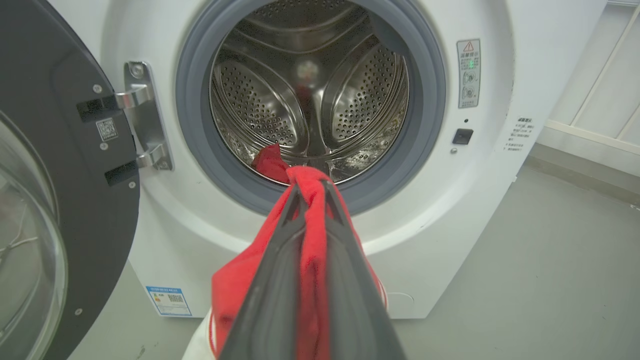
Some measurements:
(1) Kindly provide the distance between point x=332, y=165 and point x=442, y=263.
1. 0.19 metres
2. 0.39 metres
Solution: 2
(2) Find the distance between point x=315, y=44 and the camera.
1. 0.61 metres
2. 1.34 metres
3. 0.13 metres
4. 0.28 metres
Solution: 1
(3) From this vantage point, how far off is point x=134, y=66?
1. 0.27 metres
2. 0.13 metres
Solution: 1
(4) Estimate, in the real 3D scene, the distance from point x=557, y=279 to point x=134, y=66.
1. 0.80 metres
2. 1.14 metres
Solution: 2
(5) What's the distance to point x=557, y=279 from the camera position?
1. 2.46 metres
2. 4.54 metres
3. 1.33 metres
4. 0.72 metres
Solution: 4
